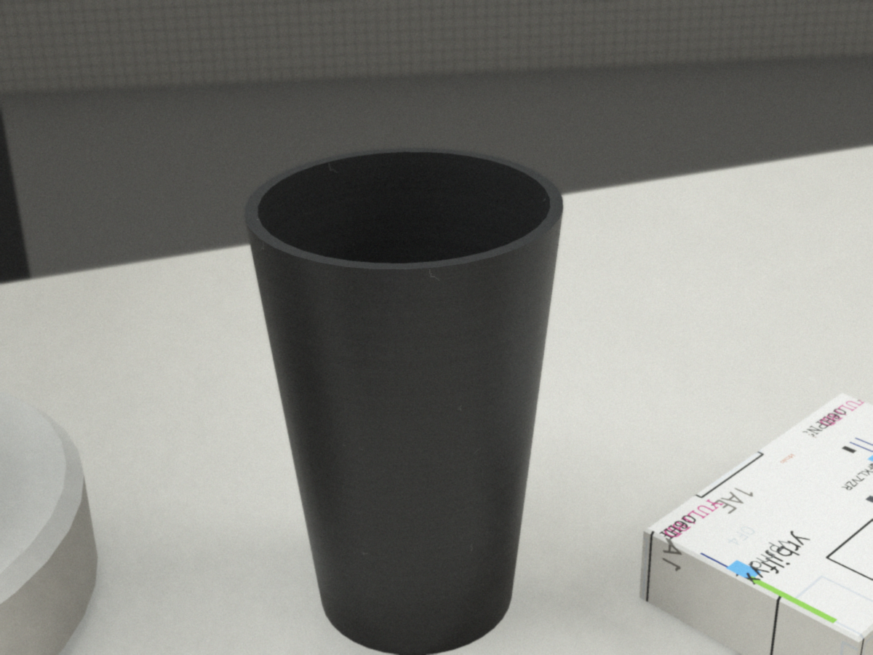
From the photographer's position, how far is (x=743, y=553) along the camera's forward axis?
1.094ft

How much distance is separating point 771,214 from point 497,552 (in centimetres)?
30.4

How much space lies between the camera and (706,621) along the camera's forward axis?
0.34 metres

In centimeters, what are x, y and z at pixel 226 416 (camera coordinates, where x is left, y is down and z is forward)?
(6.9, 2.9, 44.1)

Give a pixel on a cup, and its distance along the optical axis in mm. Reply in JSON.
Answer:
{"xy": [409, 378], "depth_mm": 290}

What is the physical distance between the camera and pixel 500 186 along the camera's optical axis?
0.33 meters

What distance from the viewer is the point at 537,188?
0.32 metres

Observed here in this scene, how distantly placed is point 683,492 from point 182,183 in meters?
2.87

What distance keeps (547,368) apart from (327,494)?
0.537ft

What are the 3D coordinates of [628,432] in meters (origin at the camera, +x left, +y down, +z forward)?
(-0.061, 0.034, 0.428)

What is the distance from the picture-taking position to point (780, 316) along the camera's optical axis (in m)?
0.50

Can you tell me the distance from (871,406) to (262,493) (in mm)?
182

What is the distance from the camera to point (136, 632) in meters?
0.35

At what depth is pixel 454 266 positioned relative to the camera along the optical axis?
27.7cm

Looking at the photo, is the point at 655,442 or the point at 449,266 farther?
the point at 655,442

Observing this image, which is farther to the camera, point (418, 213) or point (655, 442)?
point (655, 442)

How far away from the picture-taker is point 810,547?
0.34m

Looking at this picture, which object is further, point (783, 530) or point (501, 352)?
point (783, 530)
